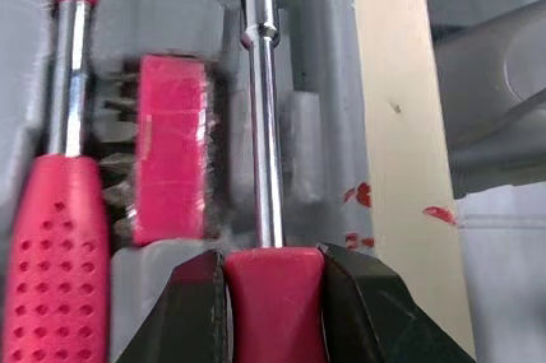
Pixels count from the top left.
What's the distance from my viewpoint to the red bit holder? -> about 11.8 cm
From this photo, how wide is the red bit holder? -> about 1.7 cm
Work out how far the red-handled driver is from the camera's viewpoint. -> about 10.8 cm
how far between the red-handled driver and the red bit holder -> about 2.4 cm
